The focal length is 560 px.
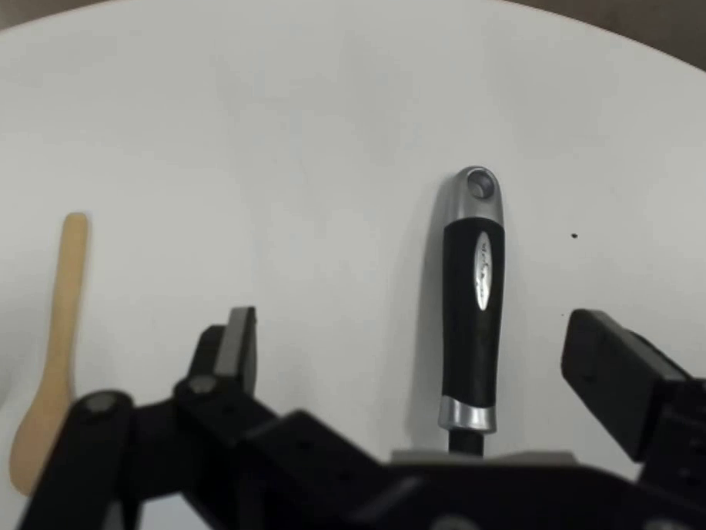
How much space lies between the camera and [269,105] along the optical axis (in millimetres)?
303

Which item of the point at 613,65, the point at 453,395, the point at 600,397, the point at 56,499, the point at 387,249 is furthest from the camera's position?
the point at 613,65

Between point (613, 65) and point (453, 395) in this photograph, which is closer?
point (453, 395)

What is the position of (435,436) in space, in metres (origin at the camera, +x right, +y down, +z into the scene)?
(0.040, 0.084, 0.280)

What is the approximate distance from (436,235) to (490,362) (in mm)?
73

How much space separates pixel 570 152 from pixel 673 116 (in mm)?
68

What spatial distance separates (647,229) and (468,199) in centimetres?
10.9

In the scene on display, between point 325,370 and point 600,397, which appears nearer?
point 600,397

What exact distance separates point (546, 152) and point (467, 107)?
0.164 ft

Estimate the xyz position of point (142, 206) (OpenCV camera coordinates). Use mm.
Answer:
(-107, -30, 279)

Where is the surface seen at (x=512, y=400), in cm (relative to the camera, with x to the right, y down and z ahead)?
(7.9, 6.8, 29.1)

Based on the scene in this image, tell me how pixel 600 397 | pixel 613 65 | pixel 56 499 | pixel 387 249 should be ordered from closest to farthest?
1. pixel 56 499
2. pixel 600 397
3. pixel 387 249
4. pixel 613 65

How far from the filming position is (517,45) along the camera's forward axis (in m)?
0.338

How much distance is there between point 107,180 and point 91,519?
0.767 feet

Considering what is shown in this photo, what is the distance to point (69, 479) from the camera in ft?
0.275

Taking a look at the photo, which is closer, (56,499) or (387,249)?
(56,499)

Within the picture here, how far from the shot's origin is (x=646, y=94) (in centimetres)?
34.4

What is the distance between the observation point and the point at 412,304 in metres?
0.292

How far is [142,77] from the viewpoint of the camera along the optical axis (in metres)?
0.294

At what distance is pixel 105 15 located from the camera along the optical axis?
0.298 m

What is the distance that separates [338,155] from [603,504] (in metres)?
0.237

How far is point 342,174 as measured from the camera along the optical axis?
0.988 ft

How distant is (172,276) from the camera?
0.899 ft
